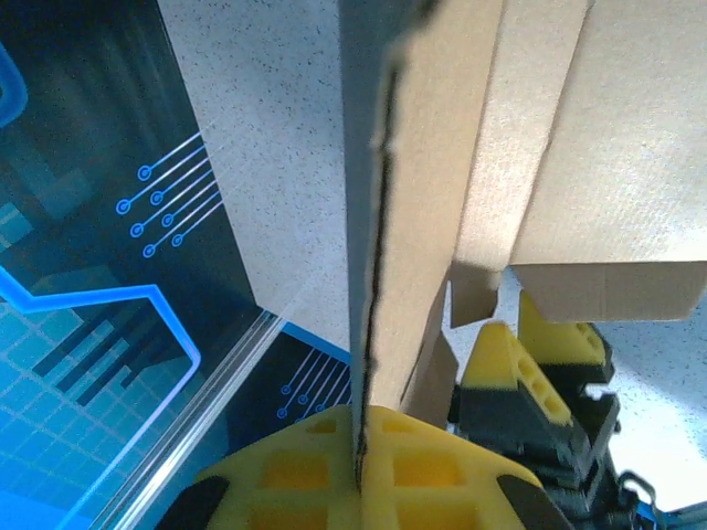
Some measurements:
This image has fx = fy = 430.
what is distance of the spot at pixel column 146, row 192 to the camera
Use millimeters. ~480 mm
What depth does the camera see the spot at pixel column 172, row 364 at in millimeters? ~652 mm
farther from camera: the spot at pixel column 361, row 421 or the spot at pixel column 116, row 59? the spot at pixel column 116, row 59
